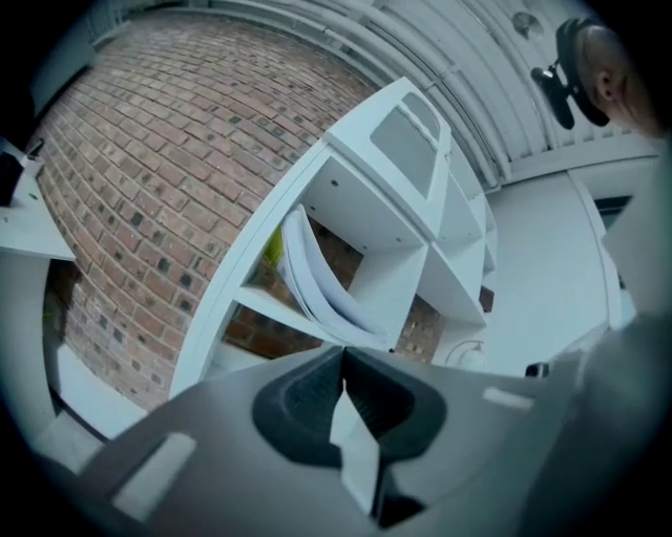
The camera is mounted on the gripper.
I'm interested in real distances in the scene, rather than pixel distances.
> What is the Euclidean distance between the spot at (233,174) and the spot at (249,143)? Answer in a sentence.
Between the spot at (233,174) and the spot at (249,143), the distance is 5.5 inches.
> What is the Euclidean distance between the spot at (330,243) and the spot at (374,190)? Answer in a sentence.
Between the spot at (330,243) and the spot at (374,190), the distance is 12.2 inches.
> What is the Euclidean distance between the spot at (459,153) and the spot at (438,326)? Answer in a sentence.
Between the spot at (459,153) and the spot at (438,326), the distance is 38.2 inches.
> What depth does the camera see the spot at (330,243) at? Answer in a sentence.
From the lens, the spot at (330,243) is about 21.6 inches away.
